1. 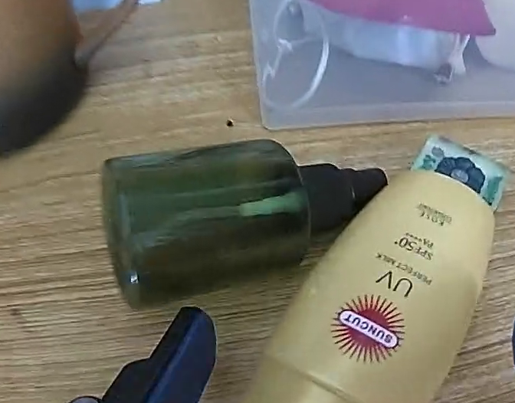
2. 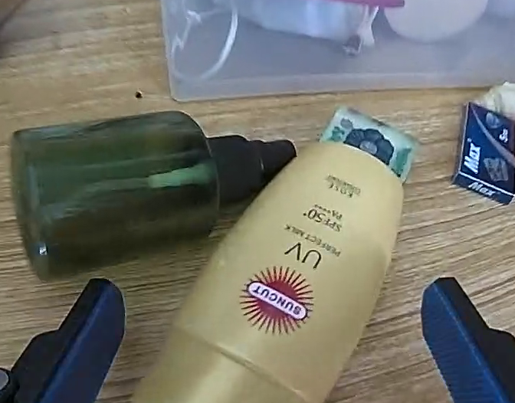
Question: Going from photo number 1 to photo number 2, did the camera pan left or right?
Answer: right

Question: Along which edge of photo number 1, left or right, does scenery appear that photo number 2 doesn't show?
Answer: left

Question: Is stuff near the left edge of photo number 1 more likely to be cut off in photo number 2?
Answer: yes

